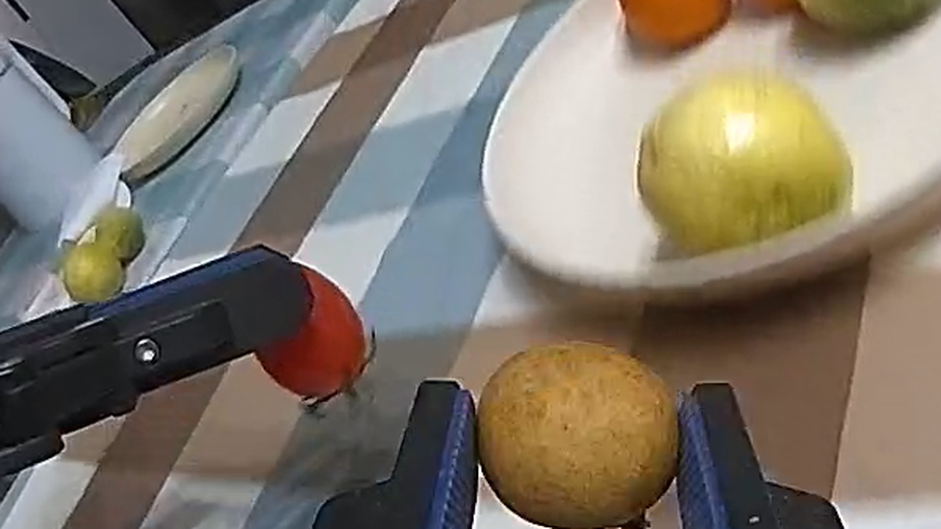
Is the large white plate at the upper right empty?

No, it has several round pieces of produce on it.

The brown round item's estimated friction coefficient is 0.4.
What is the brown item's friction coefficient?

0.4

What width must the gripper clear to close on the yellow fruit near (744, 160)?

5.1 cm

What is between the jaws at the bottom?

A round, brown fruit or vegetable is between the two jaws.

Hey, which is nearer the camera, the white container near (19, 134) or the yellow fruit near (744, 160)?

the yellow fruit

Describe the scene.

A gripper holds a round brown item above a table with a striped cloth in blue, brown and white. A white plate at the upper right holds yellow-green and orange produce, and another dark gripper arm is at the left next to a round red item. Farther back are two small green-yellow round items and a pale, shallow dish.

